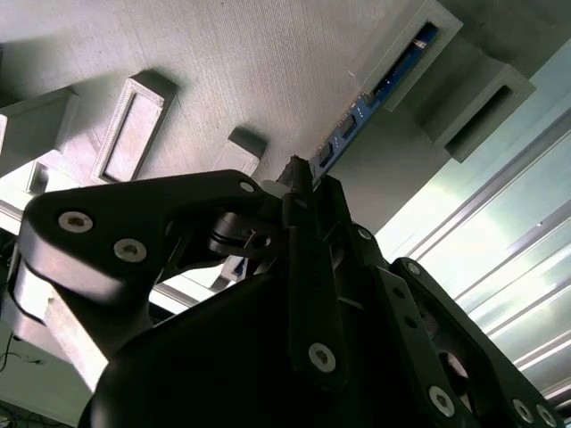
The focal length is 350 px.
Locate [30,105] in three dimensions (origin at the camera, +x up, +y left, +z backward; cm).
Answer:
(4.2, 10.1, -14.0)

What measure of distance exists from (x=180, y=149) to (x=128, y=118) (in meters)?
0.03

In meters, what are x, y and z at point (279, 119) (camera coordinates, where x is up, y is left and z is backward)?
(0.041, 0.002, -0.159)

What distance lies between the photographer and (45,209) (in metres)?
0.07

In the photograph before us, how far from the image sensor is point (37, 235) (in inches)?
2.66

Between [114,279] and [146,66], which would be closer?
[114,279]

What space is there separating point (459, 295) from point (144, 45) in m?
0.21

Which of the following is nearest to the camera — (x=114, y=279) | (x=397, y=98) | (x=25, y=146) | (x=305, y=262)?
(x=114, y=279)

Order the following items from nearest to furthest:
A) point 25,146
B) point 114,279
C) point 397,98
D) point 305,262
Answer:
1. point 114,279
2. point 305,262
3. point 397,98
4. point 25,146

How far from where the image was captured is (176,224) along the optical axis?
93 mm

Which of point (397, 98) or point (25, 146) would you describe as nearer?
point (397, 98)

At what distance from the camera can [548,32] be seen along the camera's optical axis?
133 millimetres

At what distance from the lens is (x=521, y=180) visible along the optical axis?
0.17m

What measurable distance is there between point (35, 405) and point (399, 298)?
2.31 metres

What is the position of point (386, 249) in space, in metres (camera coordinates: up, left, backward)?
(-0.021, -0.057, -0.198)

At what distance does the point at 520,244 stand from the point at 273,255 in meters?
0.15

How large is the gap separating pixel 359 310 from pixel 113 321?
5.9 cm

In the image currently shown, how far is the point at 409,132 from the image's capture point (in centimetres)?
15.7

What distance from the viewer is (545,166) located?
6.54 inches

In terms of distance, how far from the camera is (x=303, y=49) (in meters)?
0.14

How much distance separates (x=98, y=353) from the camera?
0.06 metres

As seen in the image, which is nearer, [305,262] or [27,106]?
[305,262]
